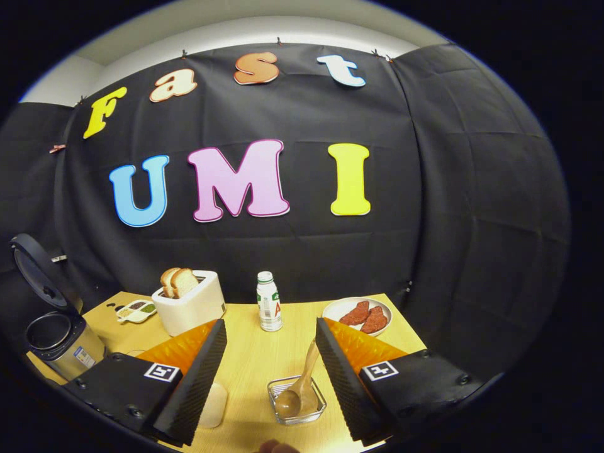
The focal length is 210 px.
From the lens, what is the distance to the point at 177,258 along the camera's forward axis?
0.673 meters

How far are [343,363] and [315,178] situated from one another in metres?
0.703

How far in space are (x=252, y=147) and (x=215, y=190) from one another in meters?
0.229

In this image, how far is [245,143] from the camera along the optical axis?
2.196 feet

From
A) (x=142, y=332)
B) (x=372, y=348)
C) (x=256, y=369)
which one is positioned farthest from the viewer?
(x=142, y=332)

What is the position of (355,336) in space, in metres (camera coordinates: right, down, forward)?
(0.038, 0.081, 0.112)

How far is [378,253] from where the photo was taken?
2.617 ft

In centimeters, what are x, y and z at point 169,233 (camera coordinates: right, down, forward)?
(-50.7, 2.6, 65.6)

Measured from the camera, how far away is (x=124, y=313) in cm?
43.5

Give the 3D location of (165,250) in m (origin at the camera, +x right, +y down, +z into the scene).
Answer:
(-0.537, 0.108, 0.659)

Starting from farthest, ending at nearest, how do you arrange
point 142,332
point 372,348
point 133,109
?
point 133,109 → point 142,332 → point 372,348

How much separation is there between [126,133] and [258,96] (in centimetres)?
62.8

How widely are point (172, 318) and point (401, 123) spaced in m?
1.218

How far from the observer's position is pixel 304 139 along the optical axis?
70.3 cm

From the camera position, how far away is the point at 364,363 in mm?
78

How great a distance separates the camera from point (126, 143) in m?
0.556

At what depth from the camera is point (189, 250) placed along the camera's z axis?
0.679m

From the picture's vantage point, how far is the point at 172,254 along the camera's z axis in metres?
0.667

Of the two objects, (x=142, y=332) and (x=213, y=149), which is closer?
(x=142, y=332)

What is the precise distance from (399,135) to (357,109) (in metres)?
0.237

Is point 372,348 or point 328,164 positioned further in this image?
point 328,164

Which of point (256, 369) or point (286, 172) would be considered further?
point (286, 172)

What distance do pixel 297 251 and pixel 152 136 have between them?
2.682 ft
